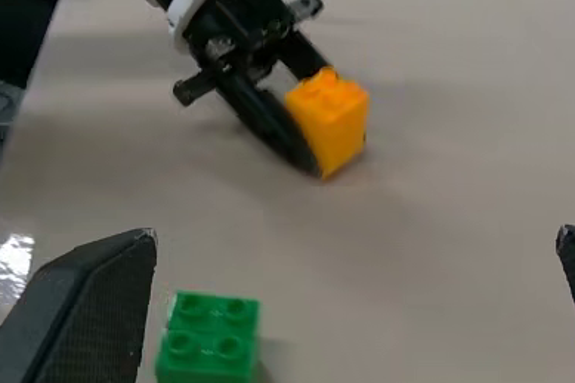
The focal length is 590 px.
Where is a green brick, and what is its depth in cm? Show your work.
Position in the image: (207, 358)
Endpoints: (157, 355), (257, 365)
Apparent size = sqrt((257 - 157)^2 + (365 - 355)^2) = 100 px
Physical size ≈ 3.1 cm
Depth = focal length * physical size / apparent size = 590 * 3.1 / 100 = 18.3 cm
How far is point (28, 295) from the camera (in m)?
0.070
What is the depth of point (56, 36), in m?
0.403
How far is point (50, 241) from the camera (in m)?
0.265
